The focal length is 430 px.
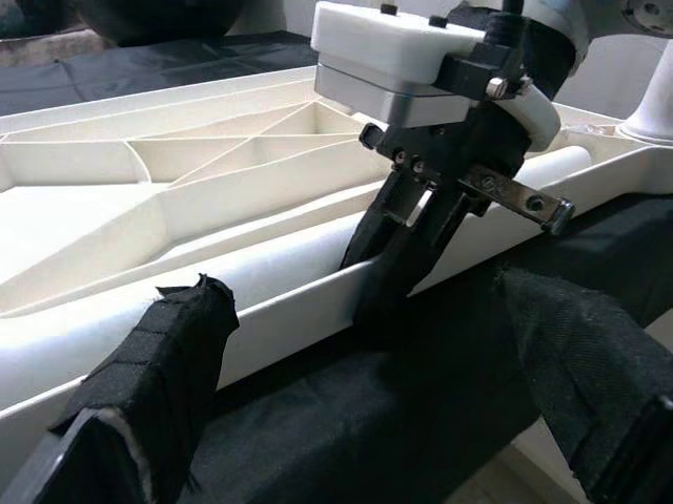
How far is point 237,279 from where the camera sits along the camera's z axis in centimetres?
18.0

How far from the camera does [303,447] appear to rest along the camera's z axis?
163 millimetres

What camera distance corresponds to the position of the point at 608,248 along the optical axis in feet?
0.891

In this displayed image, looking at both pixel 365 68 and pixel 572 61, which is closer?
pixel 365 68

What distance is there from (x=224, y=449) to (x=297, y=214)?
0.378 ft

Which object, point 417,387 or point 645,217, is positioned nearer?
point 417,387

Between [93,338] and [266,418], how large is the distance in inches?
2.88

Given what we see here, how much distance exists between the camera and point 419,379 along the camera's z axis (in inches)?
7.54

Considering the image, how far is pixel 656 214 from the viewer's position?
0.993ft

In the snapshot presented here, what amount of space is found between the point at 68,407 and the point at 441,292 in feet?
0.661

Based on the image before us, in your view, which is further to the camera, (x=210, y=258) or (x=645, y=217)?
(x=645, y=217)

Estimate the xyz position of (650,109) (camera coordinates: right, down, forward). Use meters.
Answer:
(0.229, -0.105, 0.314)

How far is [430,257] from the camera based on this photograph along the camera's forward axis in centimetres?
19.1

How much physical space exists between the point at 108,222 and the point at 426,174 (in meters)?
0.156

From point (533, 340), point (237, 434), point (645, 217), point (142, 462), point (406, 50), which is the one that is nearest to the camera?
point (142, 462)

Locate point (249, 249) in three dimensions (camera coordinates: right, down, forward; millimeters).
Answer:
(-42, -1, 196)

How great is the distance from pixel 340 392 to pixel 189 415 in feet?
0.374

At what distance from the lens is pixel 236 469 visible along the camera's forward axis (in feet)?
0.507

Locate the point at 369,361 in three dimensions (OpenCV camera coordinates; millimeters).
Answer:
(13, 51, 198)

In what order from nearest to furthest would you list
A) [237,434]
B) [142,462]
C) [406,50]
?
[142,462] < [406,50] < [237,434]

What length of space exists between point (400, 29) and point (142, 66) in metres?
0.784

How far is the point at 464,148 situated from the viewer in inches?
6.76

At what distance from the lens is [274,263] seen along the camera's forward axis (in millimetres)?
195
